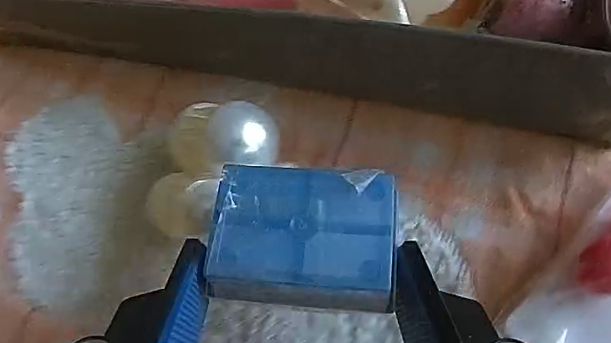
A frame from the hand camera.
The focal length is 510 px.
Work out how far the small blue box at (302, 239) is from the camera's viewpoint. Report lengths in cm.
10.5

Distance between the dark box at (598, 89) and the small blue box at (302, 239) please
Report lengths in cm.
9.7

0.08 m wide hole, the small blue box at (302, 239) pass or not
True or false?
true

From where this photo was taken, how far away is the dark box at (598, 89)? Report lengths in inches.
5.2

